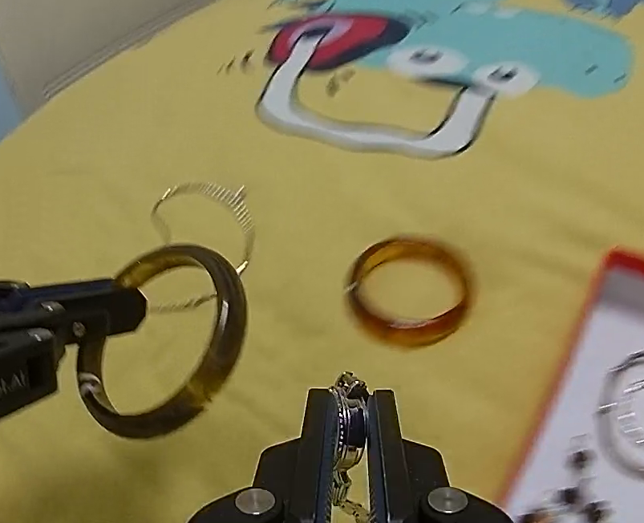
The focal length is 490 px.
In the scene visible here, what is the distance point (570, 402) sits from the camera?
22.2cm

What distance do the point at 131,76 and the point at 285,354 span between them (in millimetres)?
575

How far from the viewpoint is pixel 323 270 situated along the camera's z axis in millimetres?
316

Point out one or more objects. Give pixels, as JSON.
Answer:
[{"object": "watch", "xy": [348, 426]}]

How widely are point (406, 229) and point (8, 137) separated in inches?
26.85

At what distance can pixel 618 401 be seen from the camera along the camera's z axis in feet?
0.704

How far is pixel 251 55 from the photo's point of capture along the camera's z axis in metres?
0.605

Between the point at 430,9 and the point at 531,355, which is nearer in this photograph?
the point at 531,355

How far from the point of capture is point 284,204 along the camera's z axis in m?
0.369

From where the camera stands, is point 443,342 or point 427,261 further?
point 427,261

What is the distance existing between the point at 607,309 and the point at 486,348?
3.06 inches

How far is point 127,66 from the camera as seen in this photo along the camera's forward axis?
71.2 centimetres

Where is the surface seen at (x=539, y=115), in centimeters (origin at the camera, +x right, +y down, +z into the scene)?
(18.9, -13.1, 39.2)

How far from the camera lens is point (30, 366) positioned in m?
0.115

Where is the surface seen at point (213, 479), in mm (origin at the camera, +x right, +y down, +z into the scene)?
(-58, 113, 236)

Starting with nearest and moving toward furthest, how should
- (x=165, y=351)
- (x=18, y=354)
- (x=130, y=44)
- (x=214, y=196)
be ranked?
(x=18, y=354)
(x=165, y=351)
(x=214, y=196)
(x=130, y=44)

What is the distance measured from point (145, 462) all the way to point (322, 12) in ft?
2.142

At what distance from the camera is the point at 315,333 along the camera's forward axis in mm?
285
